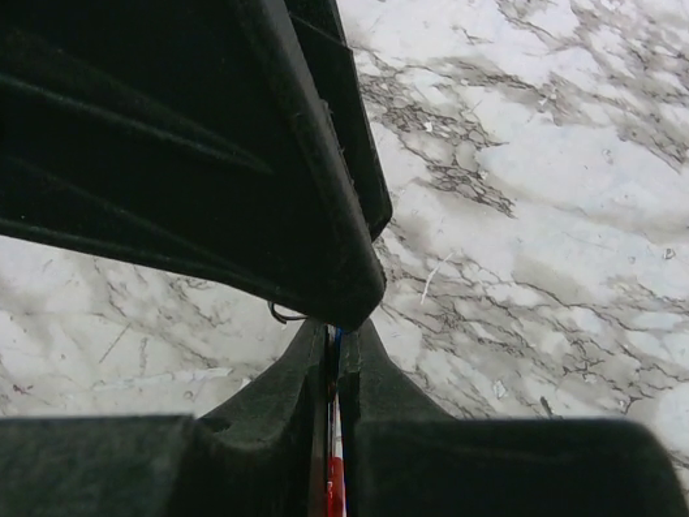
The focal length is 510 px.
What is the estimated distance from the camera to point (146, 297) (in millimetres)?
357

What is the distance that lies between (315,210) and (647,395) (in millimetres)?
299

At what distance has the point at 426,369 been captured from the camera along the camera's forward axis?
1.054 ft

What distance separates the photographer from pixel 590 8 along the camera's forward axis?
1.298ft

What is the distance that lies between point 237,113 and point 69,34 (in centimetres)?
2.5

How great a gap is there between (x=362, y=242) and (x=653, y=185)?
32.9 centimetres

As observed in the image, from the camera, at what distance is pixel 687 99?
0.362 meters

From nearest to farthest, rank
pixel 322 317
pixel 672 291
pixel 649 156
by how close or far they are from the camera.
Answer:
pixel 322 317 → pixel 672 291 → pixel 649 156

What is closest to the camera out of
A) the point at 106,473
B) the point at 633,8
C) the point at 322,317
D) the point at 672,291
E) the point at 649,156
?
the point at 106,473

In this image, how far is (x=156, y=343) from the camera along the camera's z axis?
1.135ft

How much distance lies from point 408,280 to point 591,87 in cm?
20.2

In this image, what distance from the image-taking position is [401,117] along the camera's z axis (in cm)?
38.1

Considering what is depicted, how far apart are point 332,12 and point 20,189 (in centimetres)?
6.7

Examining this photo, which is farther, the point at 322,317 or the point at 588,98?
the point at 588,98

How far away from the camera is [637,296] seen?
1.052 feet

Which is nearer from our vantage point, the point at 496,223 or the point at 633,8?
the point at 496,223

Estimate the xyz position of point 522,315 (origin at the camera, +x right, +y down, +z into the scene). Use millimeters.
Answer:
(115, 37, 325)

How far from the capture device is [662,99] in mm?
364

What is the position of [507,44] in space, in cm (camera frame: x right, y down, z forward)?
(12.6, -16.6, 39.2)

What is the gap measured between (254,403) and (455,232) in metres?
0.282

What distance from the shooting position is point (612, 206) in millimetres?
342

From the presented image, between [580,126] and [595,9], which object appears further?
[595,9]

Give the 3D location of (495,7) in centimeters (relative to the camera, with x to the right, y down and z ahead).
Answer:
(12.1, -20.1, 40.5)
